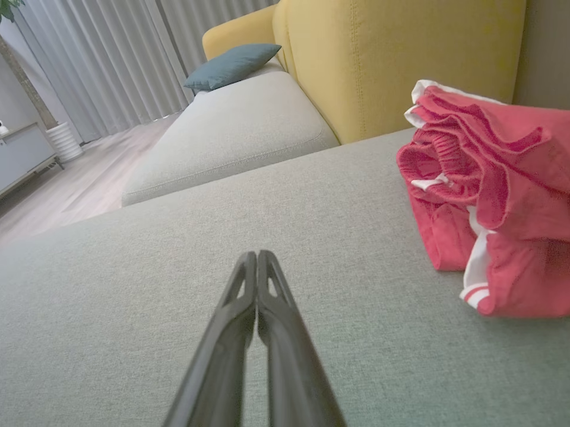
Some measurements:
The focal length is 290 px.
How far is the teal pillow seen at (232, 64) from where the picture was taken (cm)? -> 162.9
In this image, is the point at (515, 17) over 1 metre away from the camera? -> no
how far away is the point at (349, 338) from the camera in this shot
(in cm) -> 19.9
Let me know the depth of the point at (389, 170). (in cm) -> 36.3
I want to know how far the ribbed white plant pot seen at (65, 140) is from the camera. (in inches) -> 116.3
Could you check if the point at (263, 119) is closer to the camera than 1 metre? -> yes
